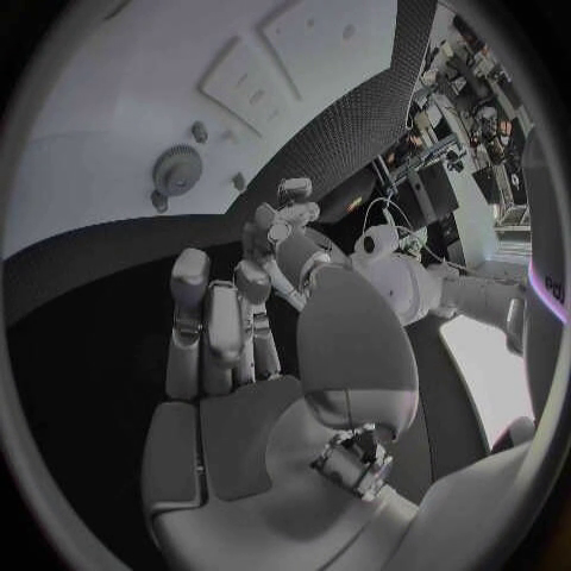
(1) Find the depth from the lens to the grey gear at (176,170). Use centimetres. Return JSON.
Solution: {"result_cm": 13.8}
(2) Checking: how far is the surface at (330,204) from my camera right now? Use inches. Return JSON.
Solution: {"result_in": 51.0}
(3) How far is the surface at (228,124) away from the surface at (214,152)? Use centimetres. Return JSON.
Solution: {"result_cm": 3.9}
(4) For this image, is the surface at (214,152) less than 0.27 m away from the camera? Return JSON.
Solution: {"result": true}
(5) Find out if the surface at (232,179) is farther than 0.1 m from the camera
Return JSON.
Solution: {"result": true}
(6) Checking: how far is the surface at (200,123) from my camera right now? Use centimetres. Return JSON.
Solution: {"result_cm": 12.0}
